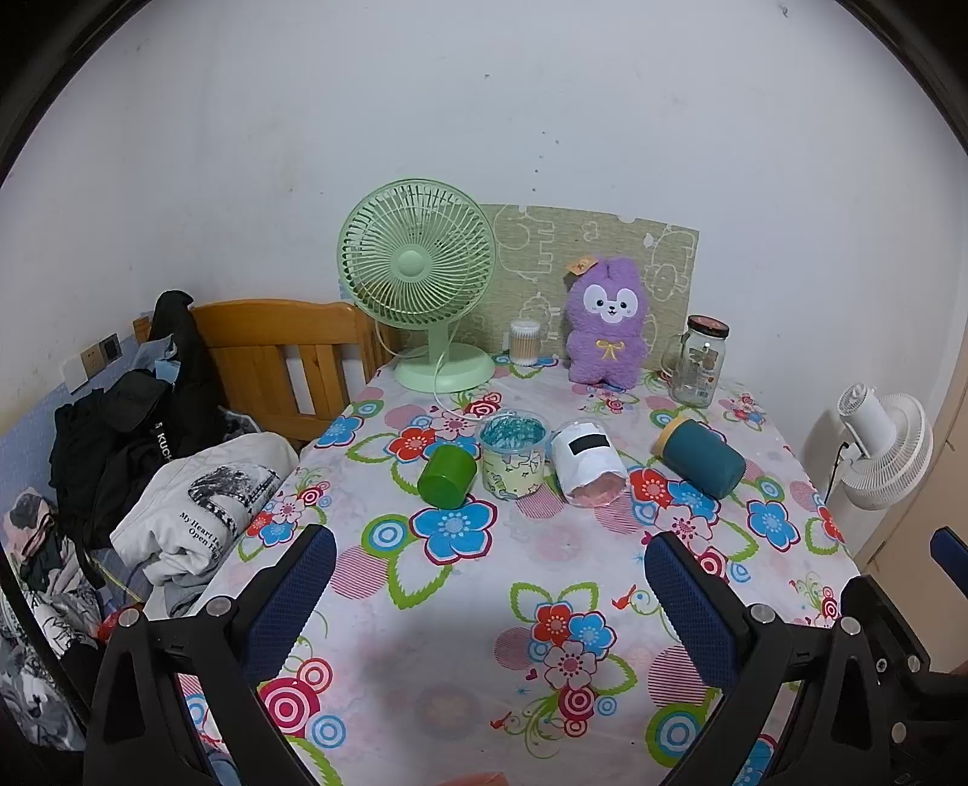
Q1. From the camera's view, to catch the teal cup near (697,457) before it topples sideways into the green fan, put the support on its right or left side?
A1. left

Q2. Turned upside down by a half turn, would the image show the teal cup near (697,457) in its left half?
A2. yes

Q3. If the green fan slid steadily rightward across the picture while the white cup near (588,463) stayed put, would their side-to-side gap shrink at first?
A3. yes

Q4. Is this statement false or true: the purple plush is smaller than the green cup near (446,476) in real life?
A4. false

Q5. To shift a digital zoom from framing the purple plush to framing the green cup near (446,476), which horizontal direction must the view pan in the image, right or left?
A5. left

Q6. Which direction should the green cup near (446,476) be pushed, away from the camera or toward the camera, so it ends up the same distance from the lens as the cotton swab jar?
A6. away from the camera

